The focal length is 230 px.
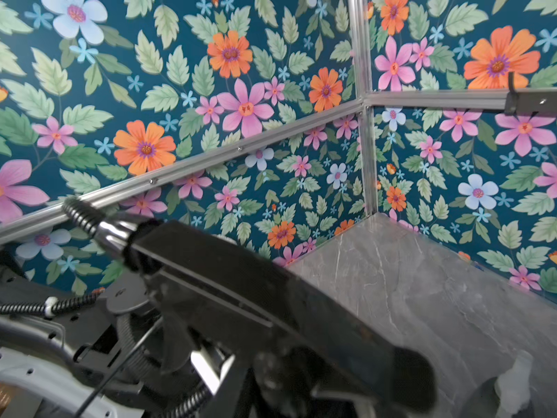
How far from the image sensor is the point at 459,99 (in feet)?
1.56

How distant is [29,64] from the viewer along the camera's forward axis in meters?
0.44

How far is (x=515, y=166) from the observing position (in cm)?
44.9

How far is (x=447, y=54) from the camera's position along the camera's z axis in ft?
1.57

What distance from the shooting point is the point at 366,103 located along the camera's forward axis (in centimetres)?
70.9

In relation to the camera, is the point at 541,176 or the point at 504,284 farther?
the point at 504,284

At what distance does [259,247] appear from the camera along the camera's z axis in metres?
0.77

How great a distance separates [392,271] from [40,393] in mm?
681

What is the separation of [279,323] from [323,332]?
1.3 cm

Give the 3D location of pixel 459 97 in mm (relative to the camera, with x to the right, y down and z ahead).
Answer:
(391, -225, 474)

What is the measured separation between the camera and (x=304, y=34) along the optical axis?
0.61 metres

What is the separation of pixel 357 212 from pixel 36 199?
2.933 ft

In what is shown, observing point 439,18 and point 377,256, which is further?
point 377,256

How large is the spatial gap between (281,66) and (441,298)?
672mm

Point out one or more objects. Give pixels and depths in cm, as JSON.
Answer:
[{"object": "blurred grey bottle", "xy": [481, 401], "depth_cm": 30.4}, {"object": "whitish nozzle", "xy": [514, 376], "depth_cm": 24.9}]

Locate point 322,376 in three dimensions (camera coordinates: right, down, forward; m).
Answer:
(0.013, 0.043, 0.066)

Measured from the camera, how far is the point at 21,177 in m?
0.48

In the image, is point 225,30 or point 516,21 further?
point 225,30
